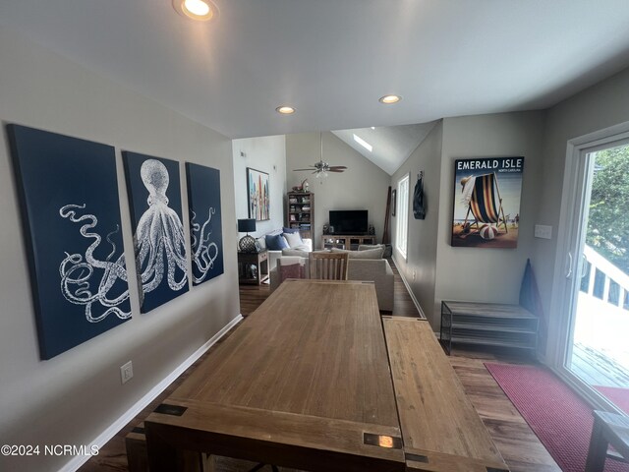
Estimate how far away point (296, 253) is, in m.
3.674
